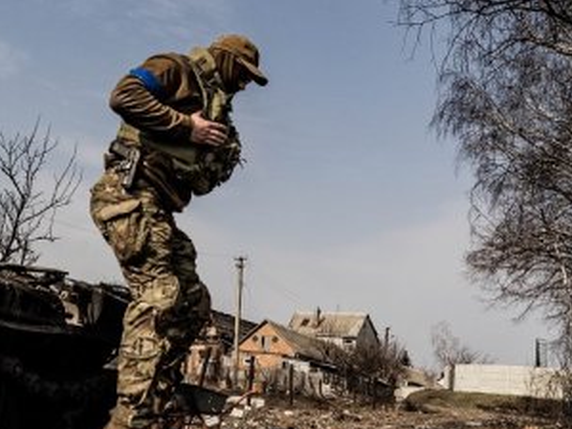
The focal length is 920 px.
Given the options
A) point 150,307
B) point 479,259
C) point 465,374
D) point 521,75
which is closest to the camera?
point 150,307

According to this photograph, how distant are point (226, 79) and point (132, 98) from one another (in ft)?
2.17

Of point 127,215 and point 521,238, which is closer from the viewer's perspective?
point 127,215

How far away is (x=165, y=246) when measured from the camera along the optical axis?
447 cm

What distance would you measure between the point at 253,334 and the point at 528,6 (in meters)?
57.2

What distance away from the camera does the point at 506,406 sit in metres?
34.1

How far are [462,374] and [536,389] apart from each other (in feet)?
47.7

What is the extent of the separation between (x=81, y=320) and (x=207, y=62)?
150cm

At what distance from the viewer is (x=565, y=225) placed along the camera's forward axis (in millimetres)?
19499

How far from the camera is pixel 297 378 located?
4608 cm

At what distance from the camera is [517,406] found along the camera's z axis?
33.6 meters

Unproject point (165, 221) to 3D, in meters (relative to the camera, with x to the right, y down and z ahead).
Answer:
(-0.60, 0.03, 4.54)

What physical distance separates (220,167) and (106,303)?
926mm

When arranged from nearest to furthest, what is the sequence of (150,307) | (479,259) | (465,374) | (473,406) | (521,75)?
(150,307) < (521,75) < (479,259) < (473,406) < (465,374)

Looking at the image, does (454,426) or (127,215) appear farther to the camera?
(454,426)

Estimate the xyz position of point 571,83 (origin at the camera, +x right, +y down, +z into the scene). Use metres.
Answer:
(5.46, -2.51, 17.88)

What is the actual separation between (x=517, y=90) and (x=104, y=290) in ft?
46.4

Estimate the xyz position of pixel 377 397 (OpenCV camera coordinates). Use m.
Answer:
(3.23, 6.45, 32.50)

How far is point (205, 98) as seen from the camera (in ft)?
15.6

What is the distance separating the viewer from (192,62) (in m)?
4.81

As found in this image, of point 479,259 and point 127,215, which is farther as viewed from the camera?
point 479,259

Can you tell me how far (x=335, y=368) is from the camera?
39247 millimetres

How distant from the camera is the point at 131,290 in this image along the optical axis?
4.51 metres
